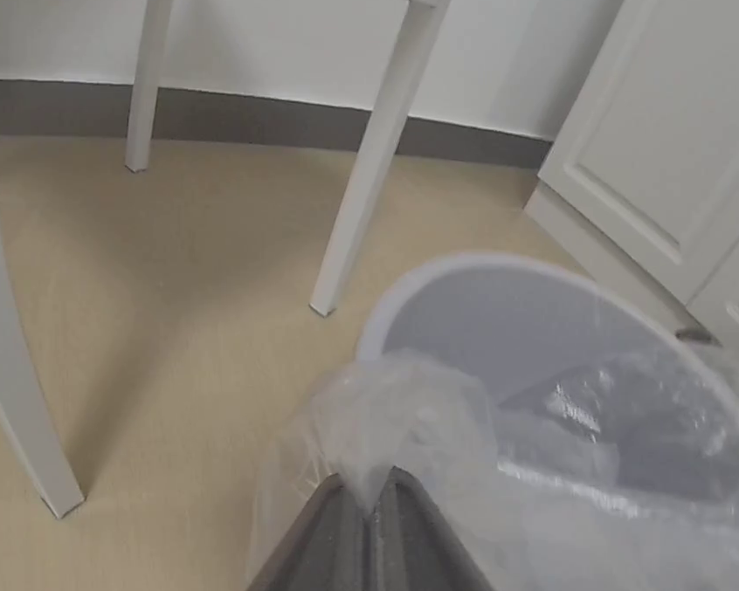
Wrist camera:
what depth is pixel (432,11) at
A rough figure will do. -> 0.31 metres
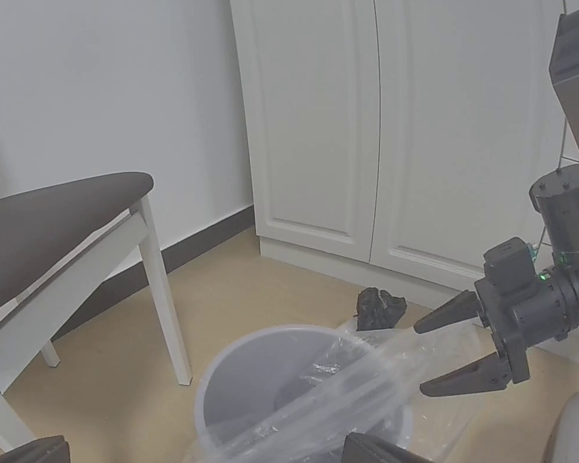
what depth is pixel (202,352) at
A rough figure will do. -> 0.65 metres
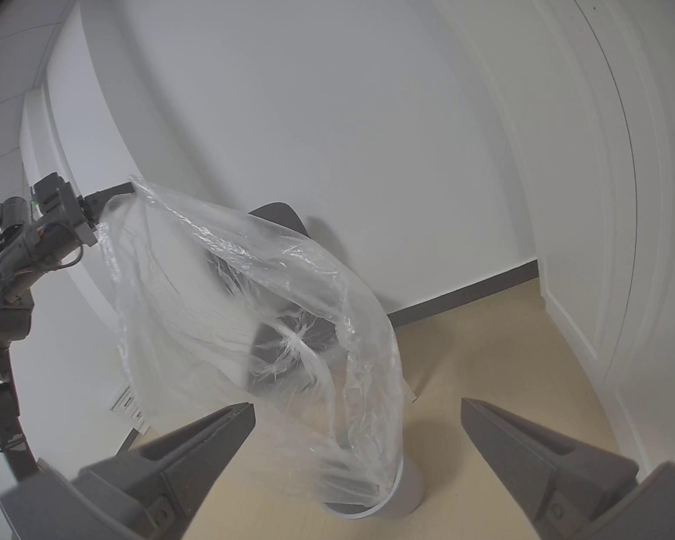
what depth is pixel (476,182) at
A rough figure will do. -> 0.70 metres
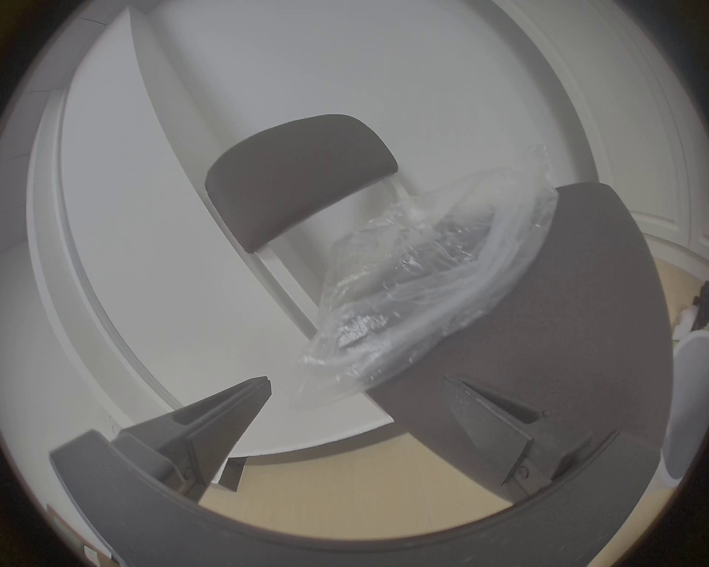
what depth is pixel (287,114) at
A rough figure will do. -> 0.43 metres
